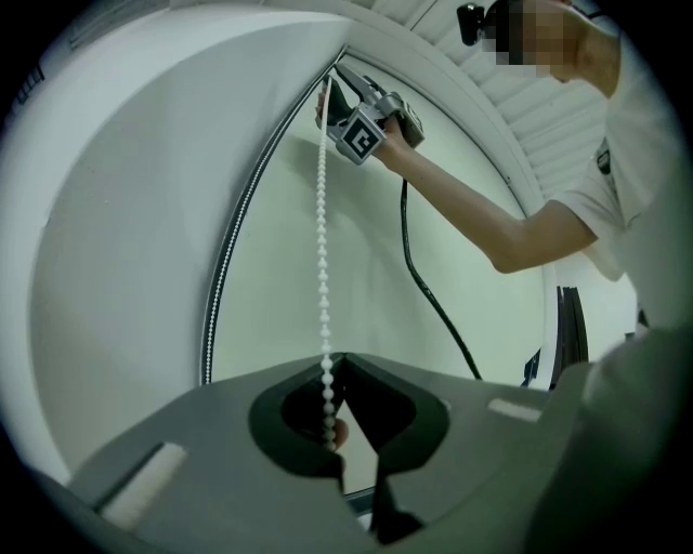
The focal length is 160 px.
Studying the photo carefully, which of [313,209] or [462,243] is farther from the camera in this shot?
[462,243]

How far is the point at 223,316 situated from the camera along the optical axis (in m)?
0.170

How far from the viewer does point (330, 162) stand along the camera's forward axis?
0.265 metres

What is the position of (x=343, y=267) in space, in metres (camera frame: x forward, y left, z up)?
(0.243, 0.003, 0.013)

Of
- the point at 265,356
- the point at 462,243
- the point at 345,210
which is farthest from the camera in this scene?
the point at 462,243

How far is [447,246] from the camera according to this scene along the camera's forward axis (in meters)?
0.359

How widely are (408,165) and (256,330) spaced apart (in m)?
0.315

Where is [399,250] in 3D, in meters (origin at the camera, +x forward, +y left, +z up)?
(0.292, -0.098, 0.048)

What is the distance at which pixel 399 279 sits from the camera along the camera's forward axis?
281 mm

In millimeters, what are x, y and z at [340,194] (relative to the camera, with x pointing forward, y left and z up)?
(262, 9, 141)

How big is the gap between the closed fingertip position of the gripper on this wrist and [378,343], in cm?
15.3

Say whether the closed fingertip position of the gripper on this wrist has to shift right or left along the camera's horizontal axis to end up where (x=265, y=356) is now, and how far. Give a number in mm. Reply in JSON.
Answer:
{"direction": "left", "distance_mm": 109}

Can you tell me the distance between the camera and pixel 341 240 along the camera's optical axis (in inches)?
9.79

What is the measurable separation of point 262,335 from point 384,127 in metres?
0.358

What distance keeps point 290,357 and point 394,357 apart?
168 millimetres

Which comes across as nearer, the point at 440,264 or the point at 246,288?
the point at 246,288

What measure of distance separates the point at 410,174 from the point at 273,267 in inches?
9.53

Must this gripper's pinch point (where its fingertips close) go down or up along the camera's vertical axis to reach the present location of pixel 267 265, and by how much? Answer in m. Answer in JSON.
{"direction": "up", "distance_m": 0.067}

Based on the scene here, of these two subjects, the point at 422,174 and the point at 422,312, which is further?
the point at 422,312

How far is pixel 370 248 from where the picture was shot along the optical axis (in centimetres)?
26.8

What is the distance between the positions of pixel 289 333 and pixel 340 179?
0.873ft

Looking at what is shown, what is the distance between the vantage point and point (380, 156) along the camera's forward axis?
21.9 cm

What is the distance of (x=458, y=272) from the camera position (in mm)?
362

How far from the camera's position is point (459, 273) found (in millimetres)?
364

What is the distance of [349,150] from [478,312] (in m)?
0.498

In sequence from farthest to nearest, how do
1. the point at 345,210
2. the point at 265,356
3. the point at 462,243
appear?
1. the point at 462,243
2. the point at 345,210
3. the point at 265,356

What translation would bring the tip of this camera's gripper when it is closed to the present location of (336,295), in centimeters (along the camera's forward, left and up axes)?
(12.2, 2.2, 2.5)
